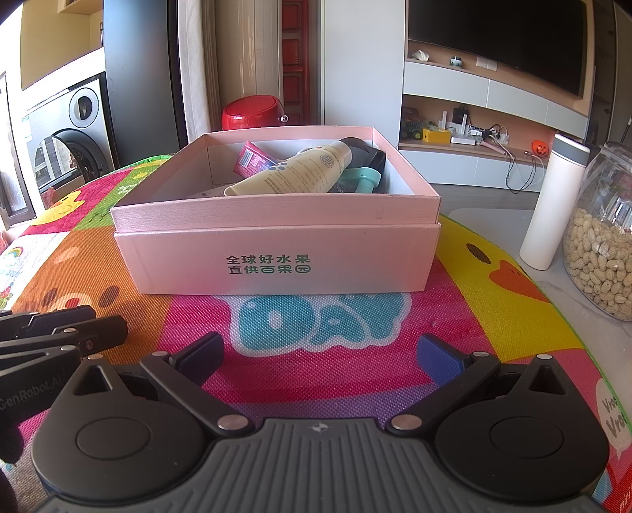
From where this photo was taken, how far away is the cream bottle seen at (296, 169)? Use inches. approximately 7.9 inches
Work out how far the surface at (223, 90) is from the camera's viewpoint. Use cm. approximately 118.4 centimeters
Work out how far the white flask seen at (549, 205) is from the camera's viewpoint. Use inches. approximately 14.0 inches
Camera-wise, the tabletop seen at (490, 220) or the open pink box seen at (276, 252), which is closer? the open pink box
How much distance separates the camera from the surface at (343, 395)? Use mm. approximately 134 millimeters
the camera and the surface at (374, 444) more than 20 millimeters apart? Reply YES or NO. YES
